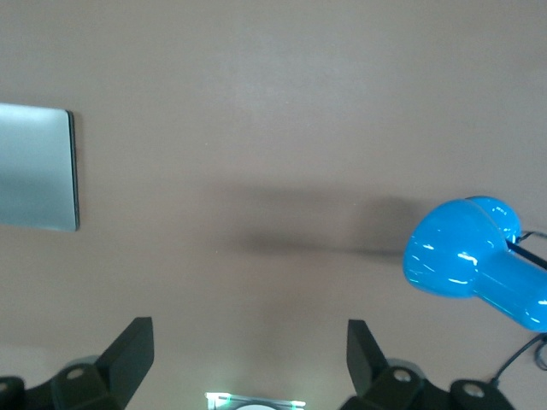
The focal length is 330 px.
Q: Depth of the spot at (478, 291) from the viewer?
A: 0.314 metres.
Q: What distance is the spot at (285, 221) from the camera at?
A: 0.573 metres.
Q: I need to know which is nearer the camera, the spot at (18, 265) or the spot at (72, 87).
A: The spot at (72, 87).
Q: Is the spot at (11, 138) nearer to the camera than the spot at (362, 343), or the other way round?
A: The spot at (362, 343).
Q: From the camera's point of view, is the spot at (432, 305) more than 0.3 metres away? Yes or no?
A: Yes.
